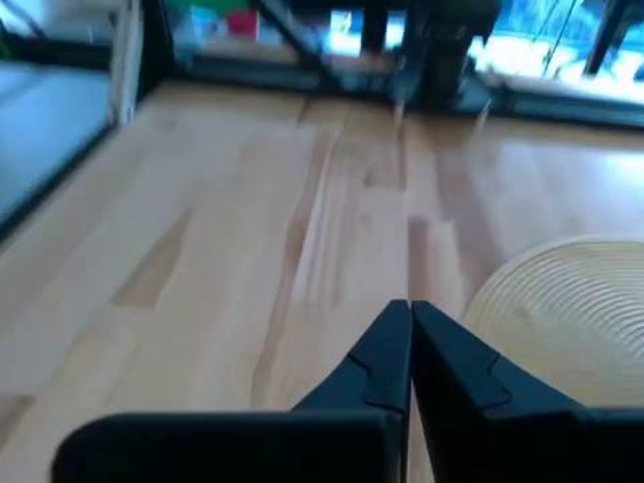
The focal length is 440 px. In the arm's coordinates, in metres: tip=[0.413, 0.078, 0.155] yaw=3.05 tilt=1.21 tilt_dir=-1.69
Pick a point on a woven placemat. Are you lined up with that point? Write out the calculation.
Woven placemat: pixel (581, 309)
Going straight down, the gripper lands: below the picture
Gap right in the picture ≈ 0.166 m
Gap up in the picture ≈ 0.155 m
Picture right, in the arm's axes = (cos(yaw), sin(yaw)) = (cos(3.05), sin(3.05)) = (-0.996, 0.091)
Picture up, in the arm's axes = (-sin(yaw), cos(yaw)) = (-0.091, -0.996)
Move = gap right × picture right + gap up × picture up = 0.166 × (-0.996, 0.091) + 0.155 × (-0.091, -0.996) = (-0.179, -0.139) m
Goal = tip + move = (0.413, 0.078) + (-0.179, -0.139) = (0.234, -0.061) m
Length of the move = √((-0.179)² + (-0.139)²) = 0.227 m
Lined up (within 0.02 m)? 0.227 ≥ 0.02, so no
